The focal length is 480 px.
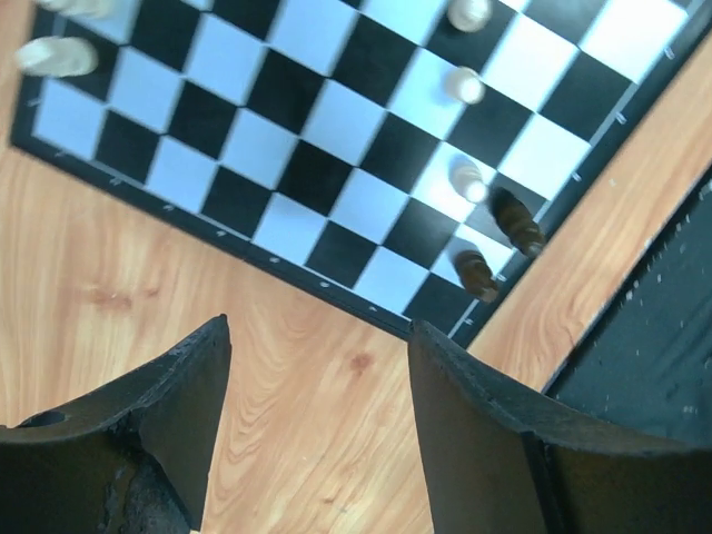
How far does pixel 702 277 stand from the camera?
28.5cm

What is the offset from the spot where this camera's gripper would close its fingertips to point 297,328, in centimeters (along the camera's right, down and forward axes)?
(-2.6, 2.1, 15.8)

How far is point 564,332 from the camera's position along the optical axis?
302mm

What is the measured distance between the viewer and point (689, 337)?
0.300 m

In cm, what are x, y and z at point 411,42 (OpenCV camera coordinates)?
(2.5, -10.3, 22.4)

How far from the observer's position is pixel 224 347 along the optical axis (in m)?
0.135

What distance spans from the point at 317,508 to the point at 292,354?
144 millimetres

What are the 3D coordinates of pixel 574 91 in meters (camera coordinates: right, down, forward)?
(0.102, -0.082, 0.231)

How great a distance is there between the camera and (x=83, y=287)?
0.299 metres

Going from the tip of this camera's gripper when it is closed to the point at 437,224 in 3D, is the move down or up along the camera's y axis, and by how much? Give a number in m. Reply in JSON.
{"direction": "up", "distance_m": 0.042}

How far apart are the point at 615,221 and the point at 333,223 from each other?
0.155 meters

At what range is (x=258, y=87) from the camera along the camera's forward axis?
233mm

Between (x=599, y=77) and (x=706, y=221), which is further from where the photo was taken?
(x=706, y=221)

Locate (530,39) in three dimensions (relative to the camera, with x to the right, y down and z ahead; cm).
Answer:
(7.8, -10.3, 22.3)

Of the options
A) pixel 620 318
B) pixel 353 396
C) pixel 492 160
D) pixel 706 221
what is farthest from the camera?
pixel 353 396

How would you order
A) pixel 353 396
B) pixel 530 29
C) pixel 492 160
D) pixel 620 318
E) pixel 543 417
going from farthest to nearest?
pixel 353 396 → pixel 620 318 → pixel 492 160 → pixel 530 29 → pixel 543 417

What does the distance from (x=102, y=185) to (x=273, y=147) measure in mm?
99

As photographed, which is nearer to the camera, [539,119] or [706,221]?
[539,119]

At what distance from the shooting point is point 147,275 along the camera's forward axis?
295mm

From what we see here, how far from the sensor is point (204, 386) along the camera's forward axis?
11.2 cm

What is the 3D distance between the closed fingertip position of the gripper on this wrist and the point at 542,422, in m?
0.083

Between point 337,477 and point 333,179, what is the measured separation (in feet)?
0.752

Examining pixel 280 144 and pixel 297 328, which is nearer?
pixel 280 144

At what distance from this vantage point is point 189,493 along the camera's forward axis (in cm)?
10.1

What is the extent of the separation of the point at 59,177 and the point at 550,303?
0.300m

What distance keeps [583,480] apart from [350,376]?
10.73 inches

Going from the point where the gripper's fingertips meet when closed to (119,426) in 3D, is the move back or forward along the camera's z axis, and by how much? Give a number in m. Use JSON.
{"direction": "back", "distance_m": 0.082}
